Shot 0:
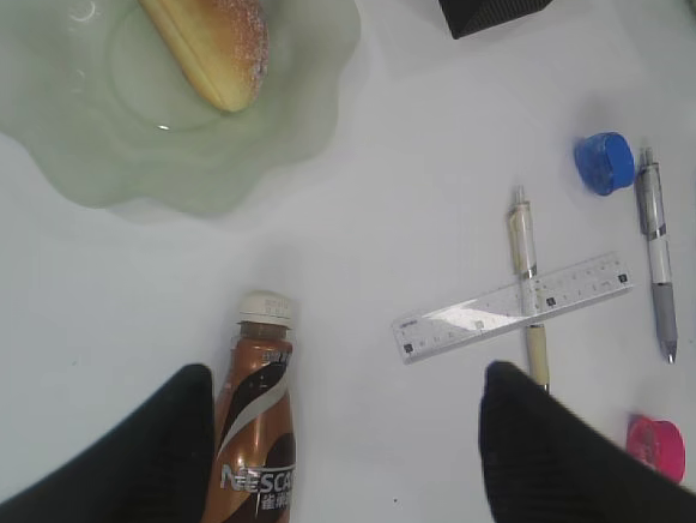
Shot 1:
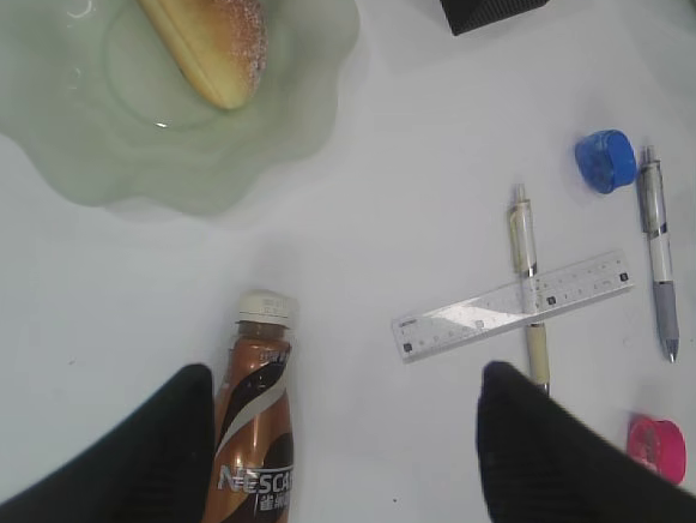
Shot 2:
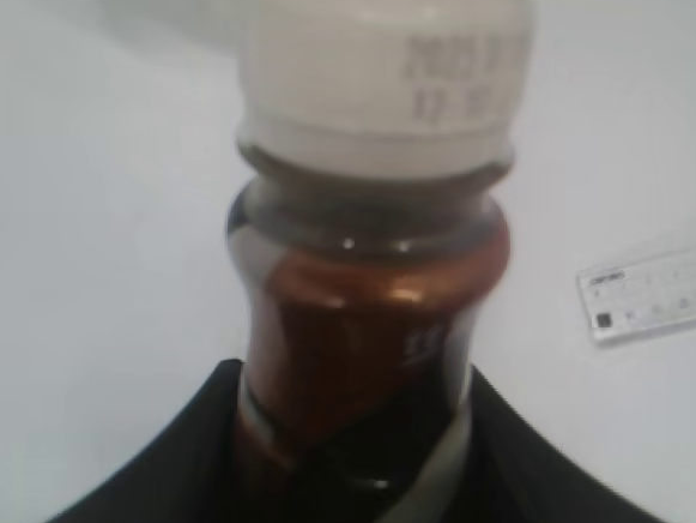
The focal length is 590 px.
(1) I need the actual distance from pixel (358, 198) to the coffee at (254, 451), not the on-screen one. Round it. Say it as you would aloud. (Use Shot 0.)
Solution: Seventeen centimetres.
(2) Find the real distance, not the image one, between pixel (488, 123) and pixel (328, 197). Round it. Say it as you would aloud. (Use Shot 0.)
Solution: Twelve centimetres.
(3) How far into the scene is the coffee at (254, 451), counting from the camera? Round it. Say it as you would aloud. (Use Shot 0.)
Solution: Thirty-three centimetres.
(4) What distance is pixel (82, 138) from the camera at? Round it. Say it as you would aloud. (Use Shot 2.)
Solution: Twenty-two centimetres.
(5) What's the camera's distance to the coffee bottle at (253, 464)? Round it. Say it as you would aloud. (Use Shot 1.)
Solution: Thirty-two centimetres.
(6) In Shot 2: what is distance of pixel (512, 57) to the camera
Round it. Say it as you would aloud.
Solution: Twenty-three centimetres.
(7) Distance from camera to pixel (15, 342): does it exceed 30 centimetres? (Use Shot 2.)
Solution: No.
